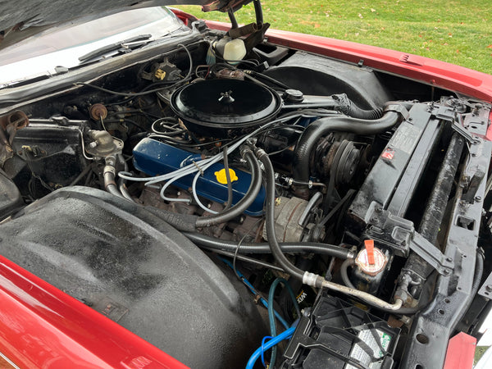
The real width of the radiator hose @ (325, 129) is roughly five centimetres.
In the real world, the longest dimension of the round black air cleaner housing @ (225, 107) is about thirty-six centimetres.
